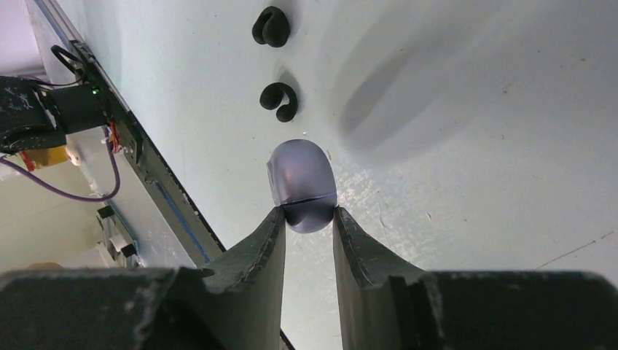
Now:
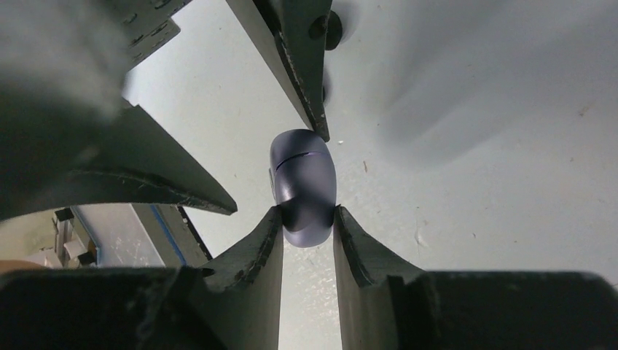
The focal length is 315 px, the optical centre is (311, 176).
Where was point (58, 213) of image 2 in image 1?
[100, 211]
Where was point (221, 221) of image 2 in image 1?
[224, 212]
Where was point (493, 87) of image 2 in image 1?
[424, 70]
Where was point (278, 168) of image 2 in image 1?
moved
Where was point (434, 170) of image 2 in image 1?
[386, 154]
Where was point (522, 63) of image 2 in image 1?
[446, 43]
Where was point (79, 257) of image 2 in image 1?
[122, 250]
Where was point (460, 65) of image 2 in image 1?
[393, 50]
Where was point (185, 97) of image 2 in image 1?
[177, 99]
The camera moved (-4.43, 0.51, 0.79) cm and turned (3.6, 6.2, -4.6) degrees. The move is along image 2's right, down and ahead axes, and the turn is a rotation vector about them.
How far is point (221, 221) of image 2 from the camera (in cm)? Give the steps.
Match in image 1: (224, 212)
Lens distortion: small
Without the rotation = (224, 212) rotated by (-3.6, -6.2, 4.6) degrees = (182, 225)
Disparity in x = 182 - 221 = -39 px
Pixels from centre = 182 - 311 = -129 px
Depth = (focal length · move right - pixels from centre · move ahead) / disparity = (315 · (-4.43) - (-129) · 0.79) / (-39) = (-1395.45 - (-101.91)) / (-39) = -1293.54 / (-39) = 33.2 cm
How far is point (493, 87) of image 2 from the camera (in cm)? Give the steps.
Match in image 1: (424, 70)
Lens distortion: small
Without the rotation = (424, 70) rotated by (-3.6, -6.2, 4.6) degrees = (392, 102)
Disparity in x = 392 - 493 = -101 px
Pixels from centre = 392 - 311 = 81 px
Depth = (focal length · move right - pixels from centre · move ahead) / disparity = (315 · (-4.43) - 81 · 0.79) / (-101) = (-1395.45 - 63.99) / (-101) = -1459.44 / (-101) = 14.4 cm
